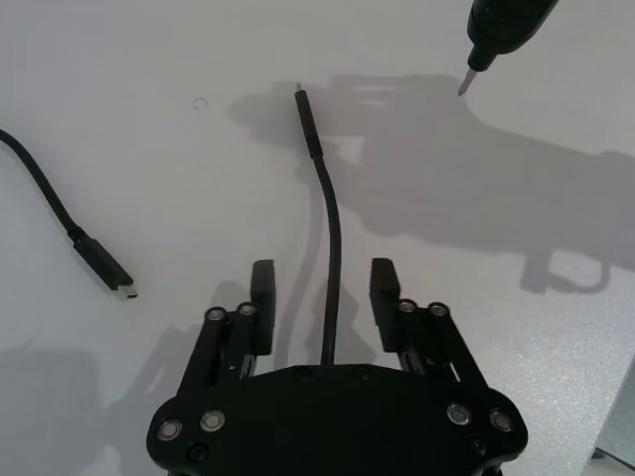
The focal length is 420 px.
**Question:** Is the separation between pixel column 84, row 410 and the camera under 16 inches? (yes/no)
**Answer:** Yes

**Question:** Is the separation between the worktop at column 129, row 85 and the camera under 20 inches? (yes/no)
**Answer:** Yes

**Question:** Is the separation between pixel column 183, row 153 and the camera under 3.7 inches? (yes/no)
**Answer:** No

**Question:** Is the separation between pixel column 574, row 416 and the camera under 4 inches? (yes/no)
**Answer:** No

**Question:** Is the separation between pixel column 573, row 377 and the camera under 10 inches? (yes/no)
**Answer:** Yes

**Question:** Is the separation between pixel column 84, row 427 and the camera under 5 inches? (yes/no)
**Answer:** No

